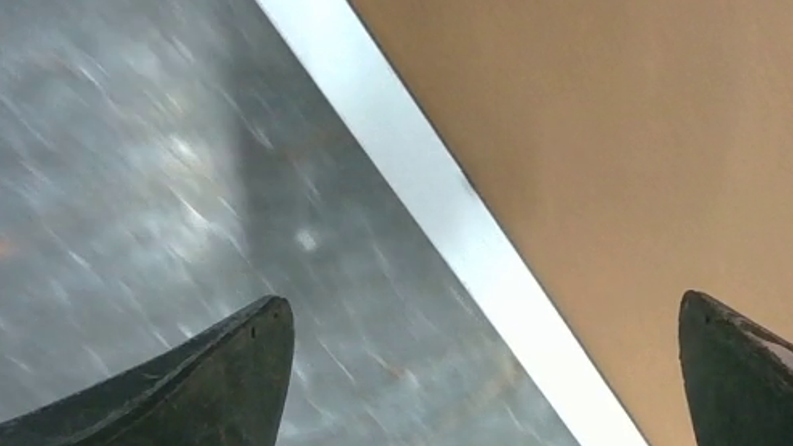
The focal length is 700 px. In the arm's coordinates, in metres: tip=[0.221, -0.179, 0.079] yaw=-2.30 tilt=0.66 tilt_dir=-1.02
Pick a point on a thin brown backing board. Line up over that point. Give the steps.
Thin brown backing board: at (777, 57)
Spot straight below the gripper: (436, 229)
Error right in the picture ≈ 0.113 m
Error up in the picture ≈ 0.051 m
Picture right, in the arm's axes = (cos(yaw), sin(yaw)) = (cos(-2.30), sin(-2.30)) = (-0.666, -0.746)
Picture up, in the arm's axes = (-sin(yaw), cos(yaw)) = (0.746, -0.666)
Move = error right * picture right + error up * picture up = 0.113 * (-0.666, -0.746) + 0.051 * (0.746, -0.666) = (-0.037, -0.118) m
Goal = tip + move = (0.221, -0.179) + (-0.037, -0.118) = (0.184, -0.297) m
Distance to move = sqrt((-0.037)^2 + (-0.118)^2) = 0.124 m
Lined up before the move (within 0.02 m)? 0.124 >= 0.02, so no
